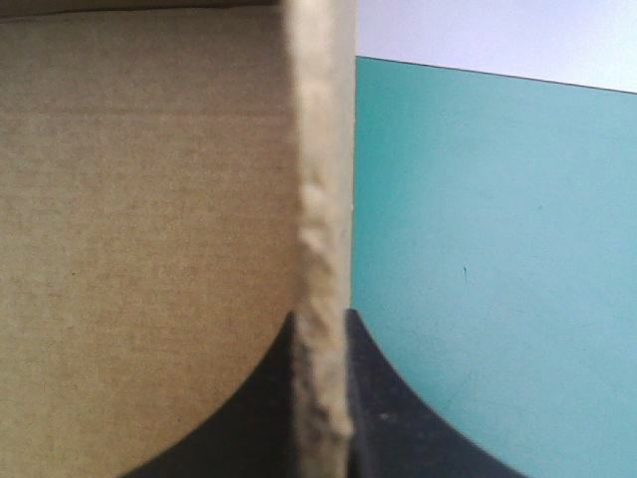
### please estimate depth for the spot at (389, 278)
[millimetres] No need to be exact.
443 millimeters.

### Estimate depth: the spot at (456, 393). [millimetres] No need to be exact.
390 millimeters.

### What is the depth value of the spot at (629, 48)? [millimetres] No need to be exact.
470 millimeters.

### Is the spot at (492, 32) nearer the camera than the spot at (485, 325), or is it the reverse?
The spot at (485, 325).

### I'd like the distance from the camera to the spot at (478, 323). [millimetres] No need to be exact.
407 millimeters.

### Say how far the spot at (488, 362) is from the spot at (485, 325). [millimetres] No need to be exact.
30 millimeters.

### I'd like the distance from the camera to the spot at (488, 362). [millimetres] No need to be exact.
392 millimeters.

